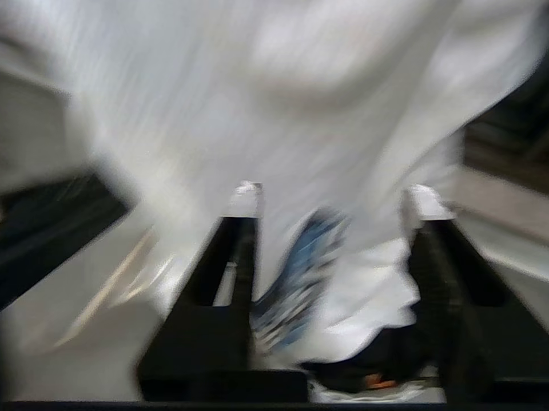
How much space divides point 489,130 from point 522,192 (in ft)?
0.466

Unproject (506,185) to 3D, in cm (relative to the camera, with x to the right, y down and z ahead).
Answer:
(46.6, -4.1, 70.7)

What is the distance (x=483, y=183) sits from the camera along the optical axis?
71.6cm

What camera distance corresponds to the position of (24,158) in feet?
3.786

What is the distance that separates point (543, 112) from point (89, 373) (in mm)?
1090

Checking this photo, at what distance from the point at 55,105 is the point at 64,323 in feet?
2.307

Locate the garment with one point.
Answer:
[278,115]

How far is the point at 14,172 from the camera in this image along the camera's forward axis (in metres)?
1.137

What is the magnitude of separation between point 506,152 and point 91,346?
3.291 ft

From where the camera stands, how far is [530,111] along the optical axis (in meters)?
0.645

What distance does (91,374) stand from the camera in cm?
87.3

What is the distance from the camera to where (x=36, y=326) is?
3.084 ft

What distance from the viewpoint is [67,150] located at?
1.148 metres

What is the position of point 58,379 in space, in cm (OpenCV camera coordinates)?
(-49.3, 40.1, 88.3)

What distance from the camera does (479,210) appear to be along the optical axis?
0.704 meters
